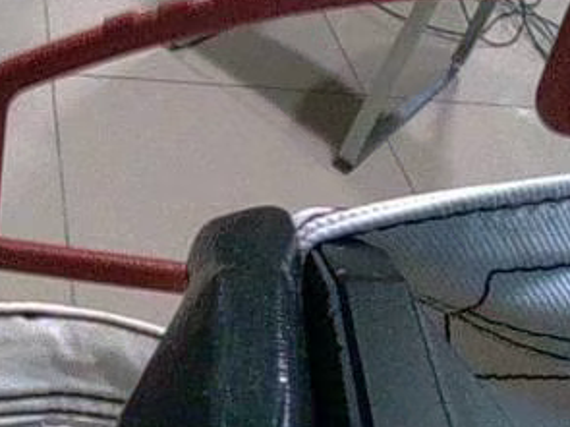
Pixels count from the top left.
Q: The surface at <292, 269> — depth in cm?
A: About 8 centimeters.
Q: Depth estimate for the surface at <184, 321>, please. Give it in cm.
A: About 7 centimeters.
Q: Quick check: how far is the surface at <375, 269> from the surface at <404, 151> in cm?
A: About 130 centimeters.
